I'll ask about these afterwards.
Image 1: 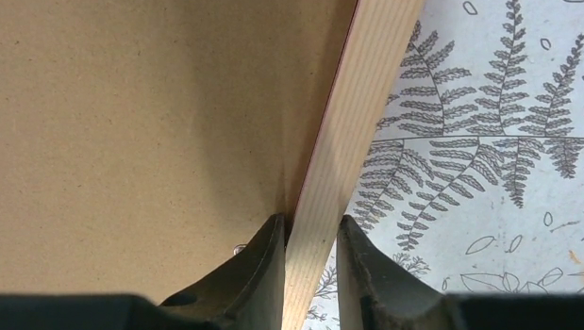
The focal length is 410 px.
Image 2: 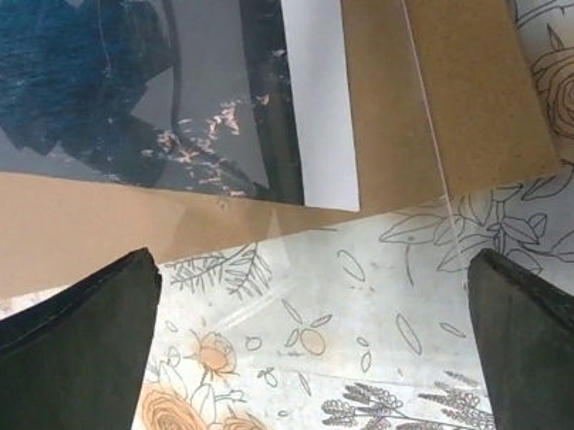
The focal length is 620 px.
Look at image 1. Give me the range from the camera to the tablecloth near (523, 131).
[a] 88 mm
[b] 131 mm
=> [b]
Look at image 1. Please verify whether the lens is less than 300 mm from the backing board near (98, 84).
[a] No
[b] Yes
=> [b]
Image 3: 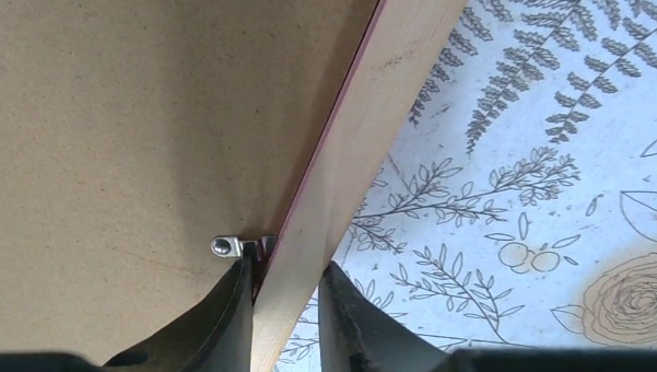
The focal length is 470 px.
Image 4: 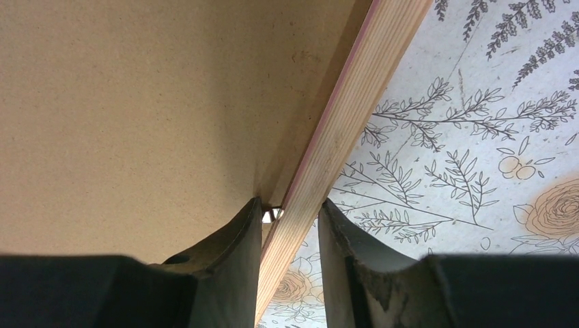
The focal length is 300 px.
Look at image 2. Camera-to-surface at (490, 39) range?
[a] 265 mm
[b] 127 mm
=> [b]
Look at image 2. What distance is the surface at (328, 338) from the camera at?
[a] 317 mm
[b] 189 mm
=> [b]
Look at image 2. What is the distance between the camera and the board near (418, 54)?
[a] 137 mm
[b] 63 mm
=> [a]
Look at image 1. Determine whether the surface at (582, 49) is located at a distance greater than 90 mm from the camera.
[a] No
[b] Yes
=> [b]
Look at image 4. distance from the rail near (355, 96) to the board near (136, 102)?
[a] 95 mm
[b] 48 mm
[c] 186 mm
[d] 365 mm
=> [a]
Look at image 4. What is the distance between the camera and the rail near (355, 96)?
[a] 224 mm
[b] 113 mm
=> [b]
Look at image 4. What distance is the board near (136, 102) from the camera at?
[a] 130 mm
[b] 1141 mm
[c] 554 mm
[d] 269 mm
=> [a]
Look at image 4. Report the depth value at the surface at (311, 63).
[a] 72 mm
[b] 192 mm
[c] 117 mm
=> [c]
